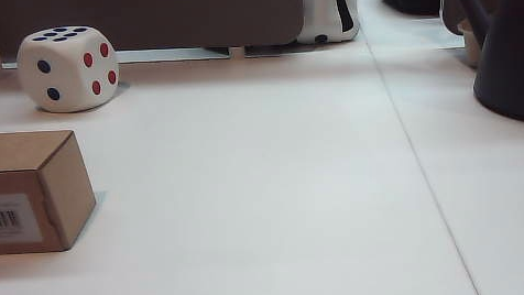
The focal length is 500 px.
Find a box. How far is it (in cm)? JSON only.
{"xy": [26, 189], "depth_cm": 33.8}
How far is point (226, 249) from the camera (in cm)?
35.9
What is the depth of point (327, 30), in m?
0.769
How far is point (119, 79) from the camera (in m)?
0.687
